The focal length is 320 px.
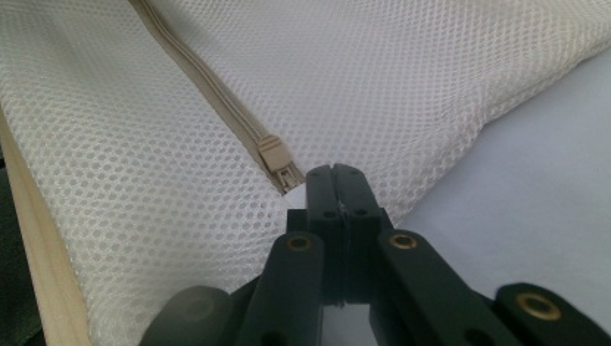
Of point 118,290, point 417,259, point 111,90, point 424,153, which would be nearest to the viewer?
point 417,259

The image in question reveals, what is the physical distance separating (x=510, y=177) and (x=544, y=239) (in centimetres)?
2.9

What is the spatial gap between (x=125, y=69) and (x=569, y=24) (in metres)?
0.227

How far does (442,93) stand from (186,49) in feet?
0.470

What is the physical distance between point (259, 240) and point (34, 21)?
0.638 feet

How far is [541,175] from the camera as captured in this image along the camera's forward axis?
140 millimetres

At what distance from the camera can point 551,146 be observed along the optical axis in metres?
0.147

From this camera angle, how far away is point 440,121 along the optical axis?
13.6cm

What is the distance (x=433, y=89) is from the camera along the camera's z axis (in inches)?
6.29

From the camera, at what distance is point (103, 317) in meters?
0.084

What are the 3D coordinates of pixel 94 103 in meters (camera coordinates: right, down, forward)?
(-0.093, -0.031, 0.140)

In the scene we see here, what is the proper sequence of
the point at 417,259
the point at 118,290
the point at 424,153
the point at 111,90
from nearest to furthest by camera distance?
the point at 417,259
the point at 118,290
the point at 424,153
the point at 111,90

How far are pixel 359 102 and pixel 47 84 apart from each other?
146 mm

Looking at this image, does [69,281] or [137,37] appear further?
[137,37]

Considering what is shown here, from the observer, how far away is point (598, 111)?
0.157 meters

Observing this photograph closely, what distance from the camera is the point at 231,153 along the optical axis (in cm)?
13.1

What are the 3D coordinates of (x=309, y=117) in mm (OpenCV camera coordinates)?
(2, -27, 155)

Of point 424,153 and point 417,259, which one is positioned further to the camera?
point 424,153

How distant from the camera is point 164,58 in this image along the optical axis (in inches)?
7.08

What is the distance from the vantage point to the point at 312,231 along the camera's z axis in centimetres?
7.6

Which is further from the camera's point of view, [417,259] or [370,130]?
[370,130]

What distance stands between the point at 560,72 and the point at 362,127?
10.2 cm

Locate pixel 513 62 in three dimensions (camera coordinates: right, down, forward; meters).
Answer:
(0.099, -0.053, 0.152)
